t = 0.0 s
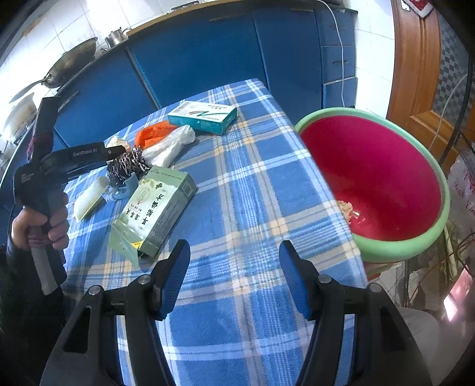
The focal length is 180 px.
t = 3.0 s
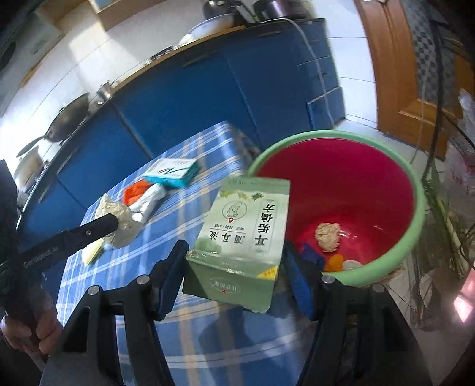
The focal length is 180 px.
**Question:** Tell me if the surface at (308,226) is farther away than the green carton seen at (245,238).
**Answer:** yes

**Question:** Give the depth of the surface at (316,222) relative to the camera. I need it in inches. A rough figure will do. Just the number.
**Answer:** 15

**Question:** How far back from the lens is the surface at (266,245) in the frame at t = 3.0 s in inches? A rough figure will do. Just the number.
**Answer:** 4

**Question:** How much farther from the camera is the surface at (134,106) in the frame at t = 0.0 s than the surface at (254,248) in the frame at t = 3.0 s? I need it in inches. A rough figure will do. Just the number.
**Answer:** 16

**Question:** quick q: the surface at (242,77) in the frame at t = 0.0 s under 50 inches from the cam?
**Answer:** yes

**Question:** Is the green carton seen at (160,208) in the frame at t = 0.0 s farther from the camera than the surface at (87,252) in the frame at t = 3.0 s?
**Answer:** no

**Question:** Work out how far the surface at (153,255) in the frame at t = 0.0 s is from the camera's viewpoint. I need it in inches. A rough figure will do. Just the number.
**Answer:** 6

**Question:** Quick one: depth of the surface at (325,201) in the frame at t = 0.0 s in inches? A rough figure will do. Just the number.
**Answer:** 5

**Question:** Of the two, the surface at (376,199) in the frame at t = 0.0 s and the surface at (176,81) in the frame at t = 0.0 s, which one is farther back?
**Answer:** surface at (176,81) in the frame at t = 0.0 s

